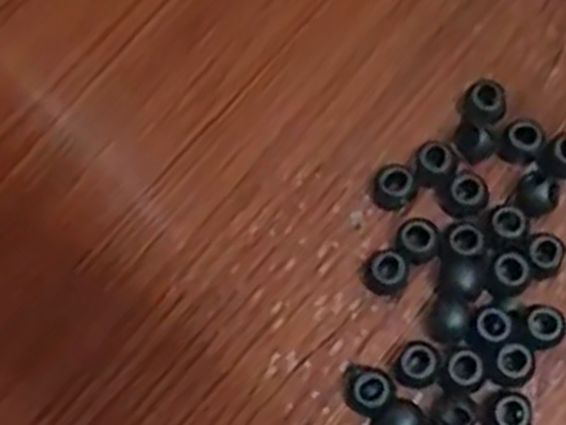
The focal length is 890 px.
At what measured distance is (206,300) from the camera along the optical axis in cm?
31.4

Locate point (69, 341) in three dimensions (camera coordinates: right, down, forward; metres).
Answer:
(-0.074, 0.045, 0.318)

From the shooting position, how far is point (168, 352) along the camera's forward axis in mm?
310

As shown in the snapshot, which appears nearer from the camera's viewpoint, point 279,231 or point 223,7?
point 279,231

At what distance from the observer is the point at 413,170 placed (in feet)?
1.009

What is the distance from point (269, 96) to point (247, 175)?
0.106ft

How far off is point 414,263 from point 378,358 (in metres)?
0.035

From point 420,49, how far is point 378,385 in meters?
0.130

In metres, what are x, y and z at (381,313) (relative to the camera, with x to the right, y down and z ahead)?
(0.034, 0.035, 0.304)

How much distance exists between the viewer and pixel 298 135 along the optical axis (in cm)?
33.1

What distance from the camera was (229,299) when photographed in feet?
1.031

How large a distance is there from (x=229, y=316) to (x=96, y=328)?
1.83 inches

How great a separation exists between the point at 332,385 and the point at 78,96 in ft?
0.485

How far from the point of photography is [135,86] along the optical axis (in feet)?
1.141

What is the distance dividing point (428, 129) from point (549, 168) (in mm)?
47

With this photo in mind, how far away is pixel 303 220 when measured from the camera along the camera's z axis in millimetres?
320

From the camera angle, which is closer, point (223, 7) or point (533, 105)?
point (533, 105)

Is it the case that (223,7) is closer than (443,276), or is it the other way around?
(443,276)

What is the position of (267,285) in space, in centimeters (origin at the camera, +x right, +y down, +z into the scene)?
(-0.5, 2.6, 31.5)

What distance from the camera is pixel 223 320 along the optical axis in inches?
12.30

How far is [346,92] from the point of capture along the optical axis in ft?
1.096
